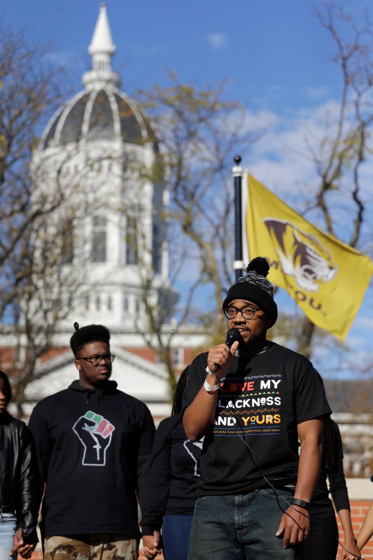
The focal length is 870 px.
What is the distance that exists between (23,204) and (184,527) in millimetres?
18488

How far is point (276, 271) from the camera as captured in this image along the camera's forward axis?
10141 millimetres

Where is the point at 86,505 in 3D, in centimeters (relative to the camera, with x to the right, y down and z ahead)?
(-61, 137, 533)

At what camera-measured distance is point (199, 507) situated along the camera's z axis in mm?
4031

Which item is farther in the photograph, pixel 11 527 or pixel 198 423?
pixel 11 527

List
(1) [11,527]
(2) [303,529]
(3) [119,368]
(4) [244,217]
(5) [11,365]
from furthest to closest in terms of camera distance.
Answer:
(3) [119,368], (5) [11,365], (4) [244,217], (1) [11,527], (2) [303,529]

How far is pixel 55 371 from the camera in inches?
2301

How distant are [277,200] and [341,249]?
0.97m

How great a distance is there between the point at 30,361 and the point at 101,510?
22.4m

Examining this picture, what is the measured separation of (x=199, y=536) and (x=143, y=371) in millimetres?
60692

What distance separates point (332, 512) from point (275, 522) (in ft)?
5.75

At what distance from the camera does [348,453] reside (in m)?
37.4

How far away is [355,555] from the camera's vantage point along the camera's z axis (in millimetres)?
5156

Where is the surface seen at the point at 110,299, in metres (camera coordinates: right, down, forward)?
(-5.28, 1.34, 60.50)

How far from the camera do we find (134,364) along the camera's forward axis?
2512 inches

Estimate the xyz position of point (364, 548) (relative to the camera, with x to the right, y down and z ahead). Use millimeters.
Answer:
(1524, 2295, 7465)

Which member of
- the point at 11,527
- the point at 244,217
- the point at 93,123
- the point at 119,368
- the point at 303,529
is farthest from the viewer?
the point at 119,368

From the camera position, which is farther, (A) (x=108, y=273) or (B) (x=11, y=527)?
(A) (x=108, y=273)

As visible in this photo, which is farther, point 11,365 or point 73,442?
point 11,365

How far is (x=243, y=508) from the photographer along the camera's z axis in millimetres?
3893

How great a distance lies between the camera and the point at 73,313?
3178 cm

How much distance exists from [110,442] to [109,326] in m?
43.3

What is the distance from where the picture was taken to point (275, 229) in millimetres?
10422
